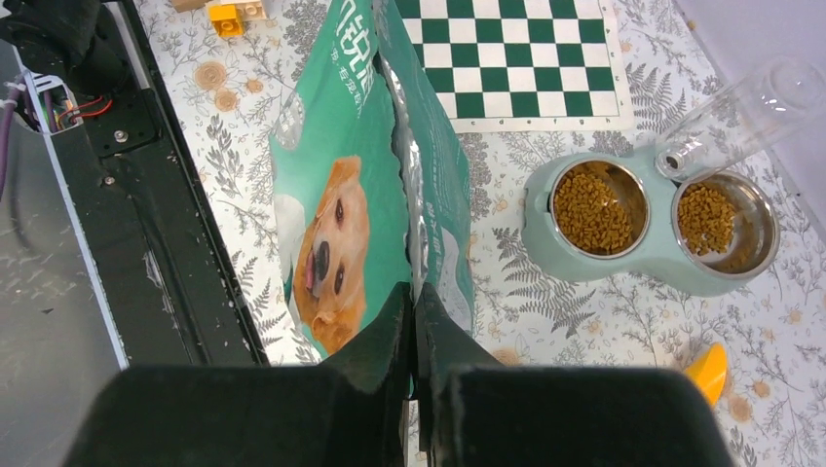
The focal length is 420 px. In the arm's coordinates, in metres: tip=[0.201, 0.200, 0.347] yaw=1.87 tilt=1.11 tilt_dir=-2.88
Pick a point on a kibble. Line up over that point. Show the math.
Kibble: at (589, 211)
Where the gripper would land: (392, 322)
Error right in the image ~ 0.232 m
Error up in the image ~ 0.129 m
Image right, in the arm's axes = (cos(yaw), sin(yaw)) = (cos(1.87), sin(1.87)) = (-0.295, 0.956)
Image up, in the arm's axes = (-sin(yaw), cos(yaw)) = (-0.956, -0.295)
Move = error right * image right + error up * image up = 0.232 * (-0.295, 0.956) + 0.129 * (-0.956, -0.295) = (-0.192, 0.184) m
New position = tip + move = (0.201, 0.200) + (-0.192, 0.184) = (0.009, 0.384) m
Length of the move = sqrt((-0.192)**2 + 0.184**2) = 0.266 m
Already lined up (within 0.02 m)? 0.266 >= 0.02, so no
